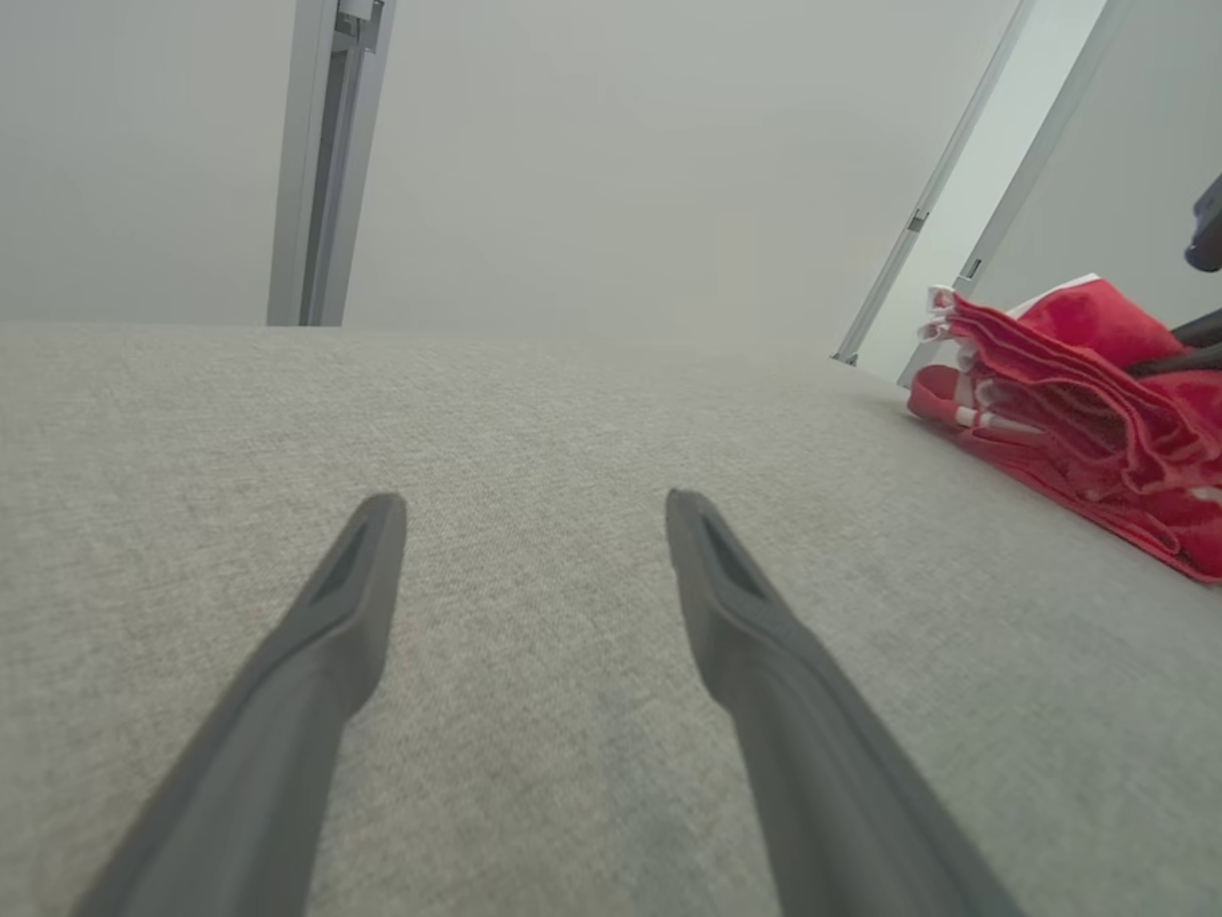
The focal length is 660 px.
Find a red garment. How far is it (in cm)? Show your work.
Position in the image: (1130, 447)
Endpoints: (1074, 509), (1174, 338)
Apparent span = √((1174 − 1074)² + (509 − 338)²) = 198 px
Actual span ≈ 9.7 cm
Distance from the camera = focal length × actual span / apparent span = 660 × 9.7 / 198 = 32.3 cm
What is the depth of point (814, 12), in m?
0.715
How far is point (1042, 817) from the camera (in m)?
0.137
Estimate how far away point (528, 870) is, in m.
0.098
